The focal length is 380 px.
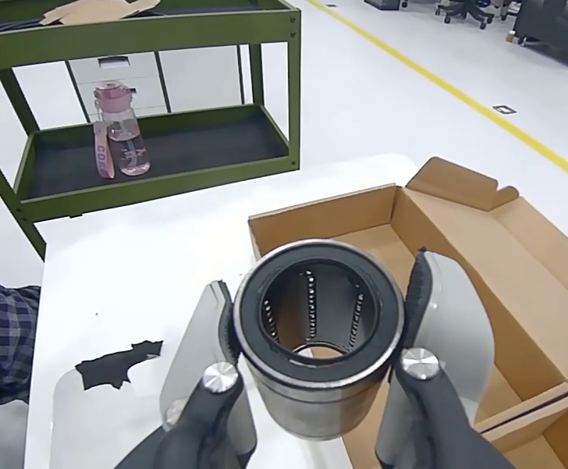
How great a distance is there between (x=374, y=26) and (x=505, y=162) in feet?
8.454

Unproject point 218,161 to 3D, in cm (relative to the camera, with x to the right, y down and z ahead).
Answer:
(-17.8, -19.3, 106.5)

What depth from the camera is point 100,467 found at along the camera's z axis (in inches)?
12.96

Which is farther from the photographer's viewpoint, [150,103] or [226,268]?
[150,103]

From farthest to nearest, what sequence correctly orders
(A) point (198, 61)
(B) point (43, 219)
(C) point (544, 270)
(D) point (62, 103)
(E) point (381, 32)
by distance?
(E) point (381, 32) > (D) point (62, 103) > (A) point (198, 61) > (B) point (43, 219) > (C) point (544, 270)

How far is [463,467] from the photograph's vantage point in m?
0.060

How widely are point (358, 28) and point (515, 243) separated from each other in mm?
3754

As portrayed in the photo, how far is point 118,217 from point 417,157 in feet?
5.356

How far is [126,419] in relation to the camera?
358mm

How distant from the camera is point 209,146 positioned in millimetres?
1132

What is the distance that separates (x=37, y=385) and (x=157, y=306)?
0.142 m

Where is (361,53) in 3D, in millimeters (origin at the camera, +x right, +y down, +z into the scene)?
(613, -1459, 3132)

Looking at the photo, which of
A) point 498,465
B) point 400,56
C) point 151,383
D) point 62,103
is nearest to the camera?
point 498,465

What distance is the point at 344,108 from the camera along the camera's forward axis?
2.345 meters

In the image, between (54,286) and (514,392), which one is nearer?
(514,392)

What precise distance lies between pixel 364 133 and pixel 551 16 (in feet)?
8.490

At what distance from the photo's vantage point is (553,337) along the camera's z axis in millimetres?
326

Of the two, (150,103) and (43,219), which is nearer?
(43,219)

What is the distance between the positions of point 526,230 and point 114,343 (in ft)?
1.950

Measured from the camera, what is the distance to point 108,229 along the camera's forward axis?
57.7cm

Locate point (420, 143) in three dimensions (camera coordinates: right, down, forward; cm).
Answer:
(72.5, -49.1, 201.3)

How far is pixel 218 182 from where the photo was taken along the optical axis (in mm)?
959

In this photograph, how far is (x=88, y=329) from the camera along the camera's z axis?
1.472 ft
